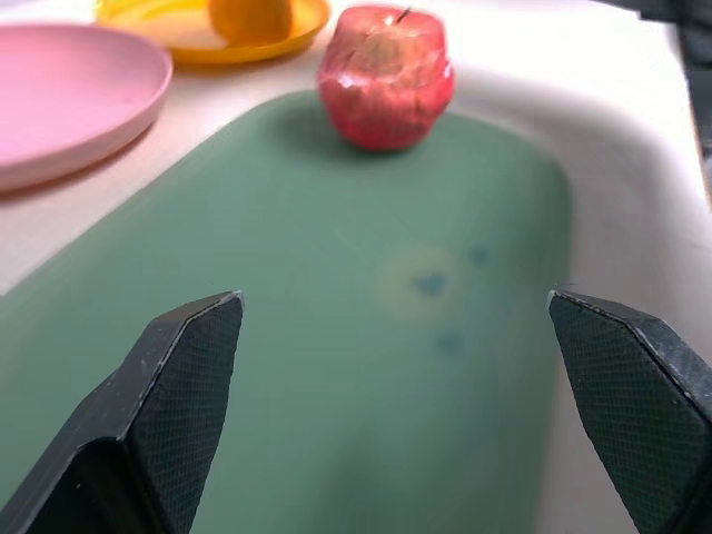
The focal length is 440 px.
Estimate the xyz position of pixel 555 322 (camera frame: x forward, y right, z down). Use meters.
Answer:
(0.101, 0.046, 0.012)

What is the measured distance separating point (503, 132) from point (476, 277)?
13.7 cm

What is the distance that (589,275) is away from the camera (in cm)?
19.9

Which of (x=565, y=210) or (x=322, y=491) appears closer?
(x=322, y=491)

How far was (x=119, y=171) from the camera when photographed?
0.799 feet

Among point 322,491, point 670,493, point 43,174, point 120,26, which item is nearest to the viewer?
point 670,493

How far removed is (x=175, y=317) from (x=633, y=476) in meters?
0.083

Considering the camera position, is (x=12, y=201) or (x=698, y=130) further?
(x=698, y=130)

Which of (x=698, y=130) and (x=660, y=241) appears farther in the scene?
(x=698, y=130)

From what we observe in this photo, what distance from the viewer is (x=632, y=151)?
283 millimetres

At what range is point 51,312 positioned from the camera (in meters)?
0.173

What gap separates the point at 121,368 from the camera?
6.7 cm

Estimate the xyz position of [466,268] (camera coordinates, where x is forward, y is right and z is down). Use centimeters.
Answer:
(19.6, 4.9, 0.0)

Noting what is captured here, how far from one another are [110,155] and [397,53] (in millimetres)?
174

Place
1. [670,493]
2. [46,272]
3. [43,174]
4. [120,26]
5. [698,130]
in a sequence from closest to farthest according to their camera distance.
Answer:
[670,493] < [46,272] < [43,174] < [698,130] < [120,26]

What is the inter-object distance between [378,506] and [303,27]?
1.297 ft

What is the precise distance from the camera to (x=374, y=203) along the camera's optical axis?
22.7 centimetres

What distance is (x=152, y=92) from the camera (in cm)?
29.6

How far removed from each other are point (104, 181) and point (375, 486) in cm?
21.1

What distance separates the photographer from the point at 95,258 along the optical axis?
0.639 ft

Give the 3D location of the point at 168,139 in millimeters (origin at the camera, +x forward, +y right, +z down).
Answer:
(267, -115, -79)

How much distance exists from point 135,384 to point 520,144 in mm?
270

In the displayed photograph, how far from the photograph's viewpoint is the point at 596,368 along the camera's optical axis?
0.083 metres
